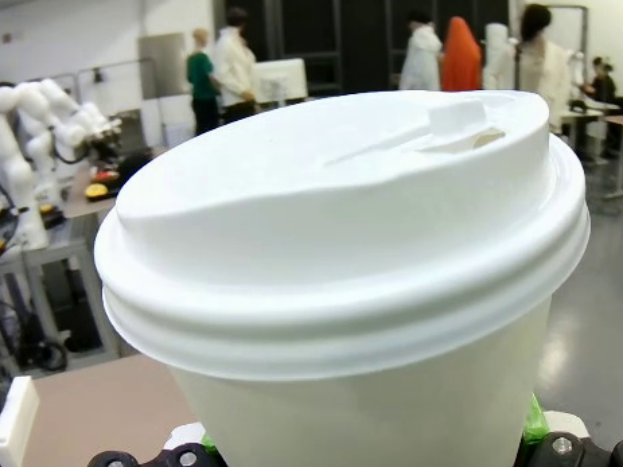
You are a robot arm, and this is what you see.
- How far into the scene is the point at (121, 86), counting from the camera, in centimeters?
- I'd estimate 571 cm.
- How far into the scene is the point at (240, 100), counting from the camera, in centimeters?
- I'd estimate 417 cm.
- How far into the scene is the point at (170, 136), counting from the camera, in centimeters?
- I'd estimate 582 cm.
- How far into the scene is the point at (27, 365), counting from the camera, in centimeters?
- I'd estimate 252 cm.
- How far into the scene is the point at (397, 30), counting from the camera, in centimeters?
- I'd estimate 641 cm.
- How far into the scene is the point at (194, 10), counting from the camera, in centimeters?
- I'd estimate 576 cm.
